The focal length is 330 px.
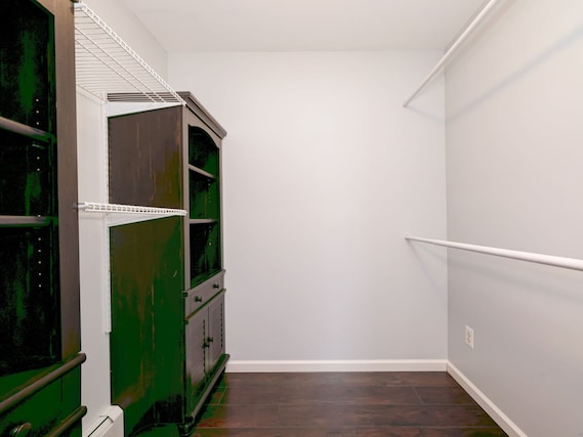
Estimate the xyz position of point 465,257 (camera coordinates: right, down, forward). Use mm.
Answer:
(1052, 235, 1971)

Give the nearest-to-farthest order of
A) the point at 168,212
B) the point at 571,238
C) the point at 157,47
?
the point at 571,238
the point at 168,212
the point at 157,47

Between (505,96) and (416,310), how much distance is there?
1425mm

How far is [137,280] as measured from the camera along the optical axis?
1.62 meters

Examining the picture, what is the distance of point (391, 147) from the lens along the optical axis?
2279 millimetres

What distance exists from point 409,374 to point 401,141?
158 centimetres

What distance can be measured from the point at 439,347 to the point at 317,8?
2.27m

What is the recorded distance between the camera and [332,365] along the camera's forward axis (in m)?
2.27

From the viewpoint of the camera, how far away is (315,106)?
7.54ft

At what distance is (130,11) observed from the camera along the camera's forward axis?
1876 mm

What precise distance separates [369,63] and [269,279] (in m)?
1.64

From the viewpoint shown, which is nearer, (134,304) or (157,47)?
(134,304)

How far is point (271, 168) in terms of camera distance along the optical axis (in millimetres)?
2318

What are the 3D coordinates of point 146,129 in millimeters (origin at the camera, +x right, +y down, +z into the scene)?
(-689, -424, 1616)

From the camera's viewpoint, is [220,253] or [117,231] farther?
[220,253]

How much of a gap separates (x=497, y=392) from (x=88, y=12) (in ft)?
7.44

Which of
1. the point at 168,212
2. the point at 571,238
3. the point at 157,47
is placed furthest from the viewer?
the point at 157,47

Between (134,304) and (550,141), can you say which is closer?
(550,141)

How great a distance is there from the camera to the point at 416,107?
7.44 ft

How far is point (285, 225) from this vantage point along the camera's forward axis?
232 centimetres

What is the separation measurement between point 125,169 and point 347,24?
58.8 inches

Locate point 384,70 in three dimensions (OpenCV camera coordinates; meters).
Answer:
(0.64, -1.02, 2.27)

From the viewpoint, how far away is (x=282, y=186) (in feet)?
7.59
